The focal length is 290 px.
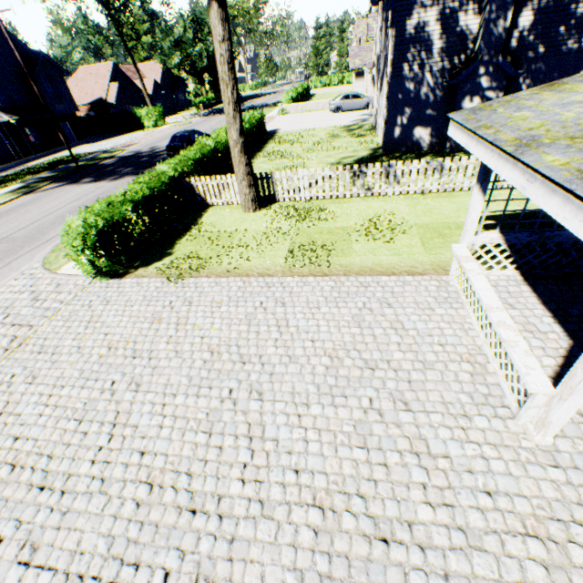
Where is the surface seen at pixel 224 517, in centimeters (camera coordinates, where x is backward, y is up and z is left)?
(-387, -300, 89)

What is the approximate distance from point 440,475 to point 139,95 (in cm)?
6274

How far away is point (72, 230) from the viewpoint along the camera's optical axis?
27.0ft

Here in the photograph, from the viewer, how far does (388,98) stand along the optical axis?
14.9 m

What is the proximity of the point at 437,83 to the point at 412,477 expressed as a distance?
56.7 ft

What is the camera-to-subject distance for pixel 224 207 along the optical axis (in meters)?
12.9

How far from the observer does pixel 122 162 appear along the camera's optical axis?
2328cm

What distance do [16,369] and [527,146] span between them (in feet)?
33.0

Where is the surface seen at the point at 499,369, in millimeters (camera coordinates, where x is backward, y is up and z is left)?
(-5012, -1339, -3579)

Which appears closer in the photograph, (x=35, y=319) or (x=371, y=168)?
(x=35, y=319)

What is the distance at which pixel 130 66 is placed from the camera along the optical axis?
53.0 m

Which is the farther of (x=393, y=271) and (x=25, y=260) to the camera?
(x=25, y=260)

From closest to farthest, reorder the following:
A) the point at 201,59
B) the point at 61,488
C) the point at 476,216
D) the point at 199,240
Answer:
1. the point at 61,488
2. the point at 476,216
3. the point at 199,240
4. the point at 201,59

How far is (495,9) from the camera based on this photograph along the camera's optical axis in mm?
12062

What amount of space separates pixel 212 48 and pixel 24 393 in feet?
202

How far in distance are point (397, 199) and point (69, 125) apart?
43609mm

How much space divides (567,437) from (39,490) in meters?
7.79

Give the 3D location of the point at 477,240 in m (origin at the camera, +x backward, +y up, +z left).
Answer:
(-6.62, 1.15, -4.23)

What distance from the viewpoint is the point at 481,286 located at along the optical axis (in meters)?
5.44

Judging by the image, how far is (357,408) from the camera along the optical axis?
191 inches

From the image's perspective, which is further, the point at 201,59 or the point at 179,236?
the point at 201,59

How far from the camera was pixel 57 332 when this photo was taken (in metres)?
7.36

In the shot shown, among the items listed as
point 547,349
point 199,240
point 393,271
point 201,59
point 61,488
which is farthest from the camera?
point 201,59
